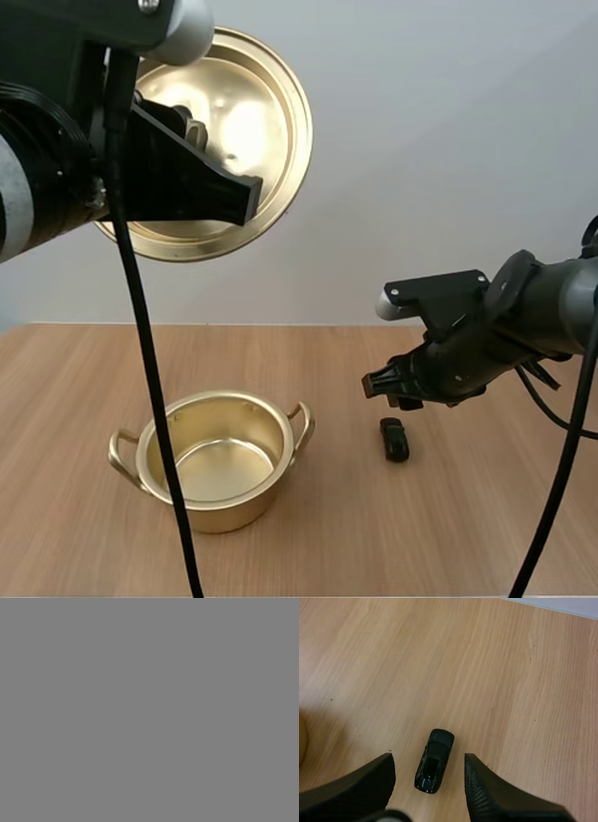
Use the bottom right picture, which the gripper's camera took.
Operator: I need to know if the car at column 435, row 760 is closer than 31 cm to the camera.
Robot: yes
